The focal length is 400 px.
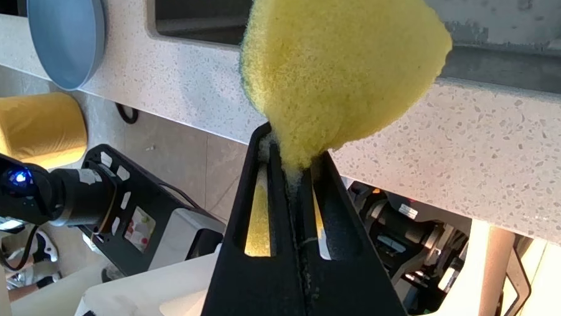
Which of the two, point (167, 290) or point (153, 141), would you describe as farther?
point (153, 141)

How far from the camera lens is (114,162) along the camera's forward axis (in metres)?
0.636

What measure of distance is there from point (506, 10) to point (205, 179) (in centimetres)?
150.9

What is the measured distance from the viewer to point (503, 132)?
29.4 centimetres

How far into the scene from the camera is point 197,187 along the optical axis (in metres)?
1.847

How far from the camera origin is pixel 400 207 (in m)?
1.035

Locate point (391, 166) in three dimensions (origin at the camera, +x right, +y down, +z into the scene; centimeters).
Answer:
(9.3, 0.7, 34.9)

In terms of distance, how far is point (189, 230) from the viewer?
53.6 cm

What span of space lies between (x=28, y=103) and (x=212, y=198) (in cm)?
123.3

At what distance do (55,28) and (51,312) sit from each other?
1.523 meters

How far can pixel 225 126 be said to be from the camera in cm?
44.9

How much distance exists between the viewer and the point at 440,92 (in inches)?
12.22

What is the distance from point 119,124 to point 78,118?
357 mm

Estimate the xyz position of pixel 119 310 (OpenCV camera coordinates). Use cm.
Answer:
(-12.5, 11.8, 30.1)

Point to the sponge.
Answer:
[339, 52]

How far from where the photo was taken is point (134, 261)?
587 mm

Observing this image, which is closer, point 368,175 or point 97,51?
point 368,175

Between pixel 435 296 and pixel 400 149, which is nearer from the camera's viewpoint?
pixel 400 149
